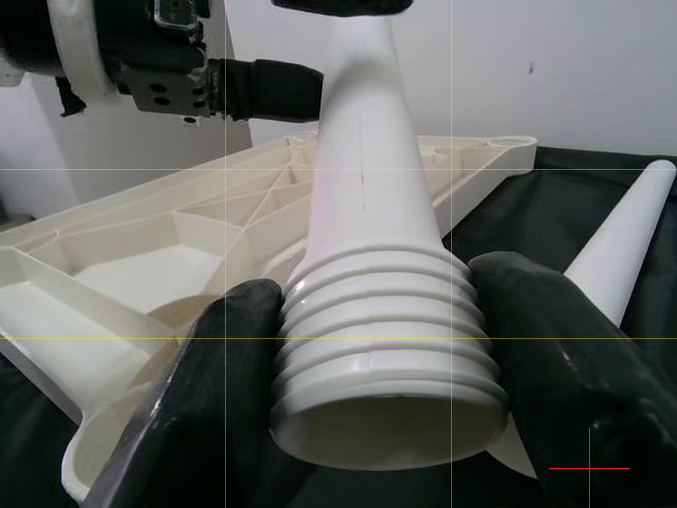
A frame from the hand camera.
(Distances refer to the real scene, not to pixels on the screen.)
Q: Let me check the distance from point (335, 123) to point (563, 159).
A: That's roughly 47.8 centimetres.
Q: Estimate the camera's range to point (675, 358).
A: Somewhere near 22.4 centimetres.
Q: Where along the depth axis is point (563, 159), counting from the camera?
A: Maybe 52.3 centimetres.
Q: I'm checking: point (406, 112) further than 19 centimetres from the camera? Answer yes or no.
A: no
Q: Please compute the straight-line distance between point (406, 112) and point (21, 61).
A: I'd say 13.4 centimetres.
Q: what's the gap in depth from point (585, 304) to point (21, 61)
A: by 8.1 centimetres
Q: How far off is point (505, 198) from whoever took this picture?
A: It's roughly 46.3 centimetres from the lens.
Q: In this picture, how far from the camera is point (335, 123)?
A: I'd estimate 14.0 centimetres.
